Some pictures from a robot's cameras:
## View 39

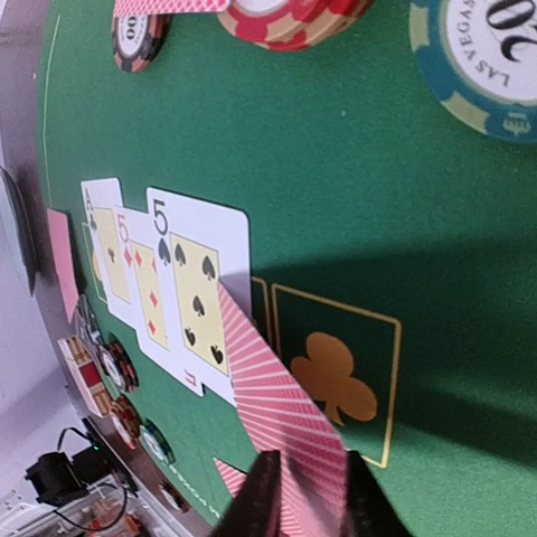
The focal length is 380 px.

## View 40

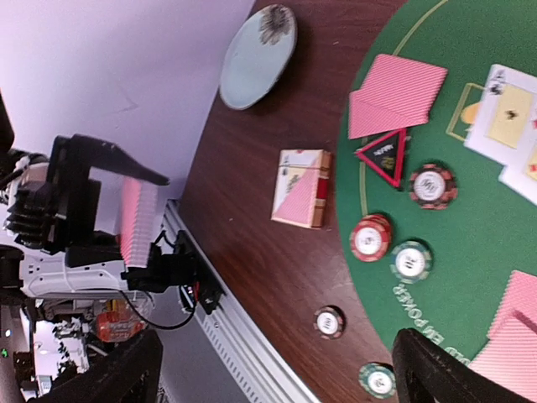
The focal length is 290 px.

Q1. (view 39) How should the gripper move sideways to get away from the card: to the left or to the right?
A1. Right

